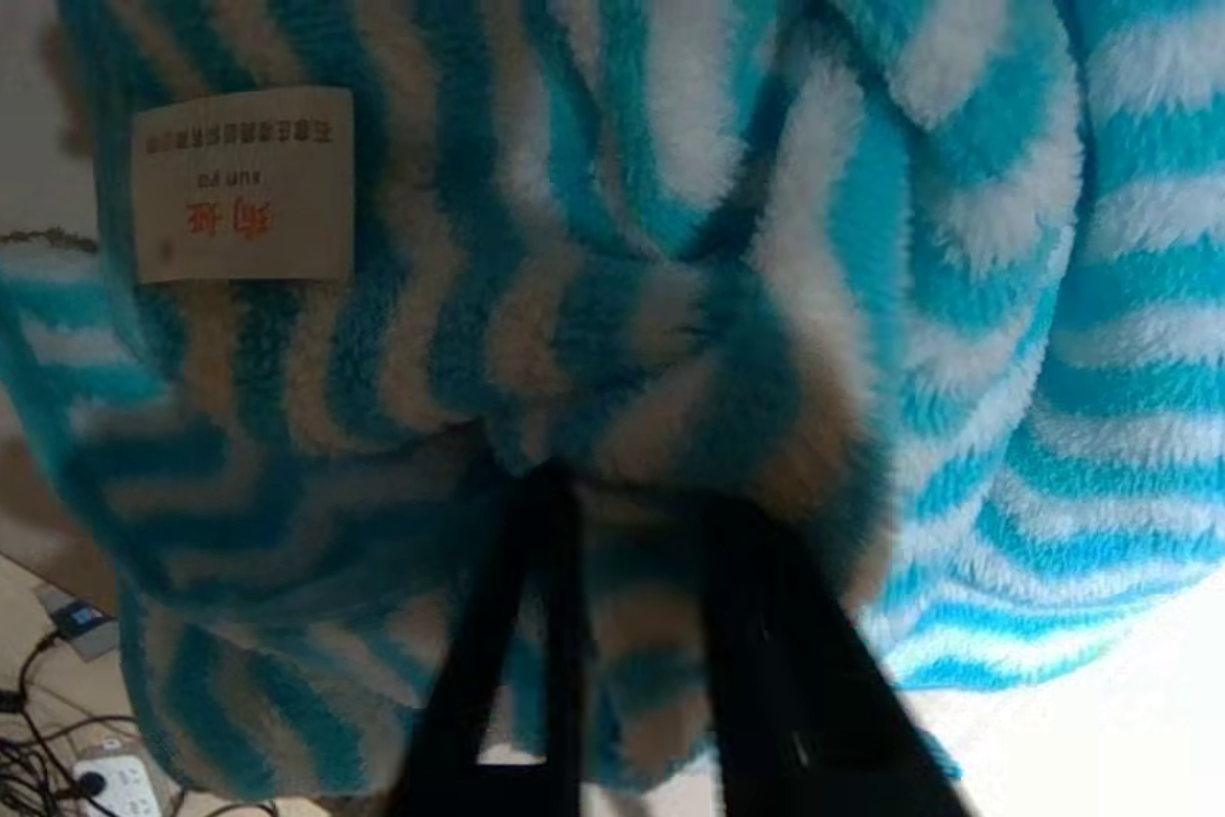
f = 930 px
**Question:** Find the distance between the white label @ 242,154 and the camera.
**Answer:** 14.6 cm

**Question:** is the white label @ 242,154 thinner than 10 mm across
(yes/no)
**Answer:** no

